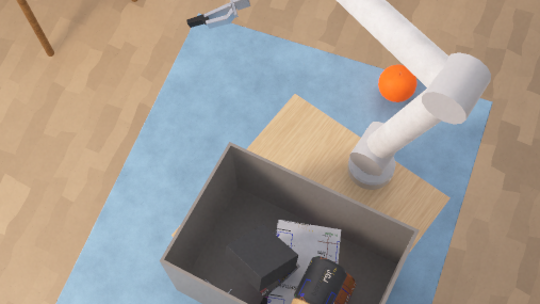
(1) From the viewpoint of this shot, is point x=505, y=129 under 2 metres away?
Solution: no
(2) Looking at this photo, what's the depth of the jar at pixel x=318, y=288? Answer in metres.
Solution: 1.28
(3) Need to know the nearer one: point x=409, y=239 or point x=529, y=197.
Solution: point x=409, y=239
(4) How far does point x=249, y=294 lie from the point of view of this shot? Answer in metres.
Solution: 1.46
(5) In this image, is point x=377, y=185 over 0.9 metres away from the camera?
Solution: yes
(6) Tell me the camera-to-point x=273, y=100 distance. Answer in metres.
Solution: 1.64
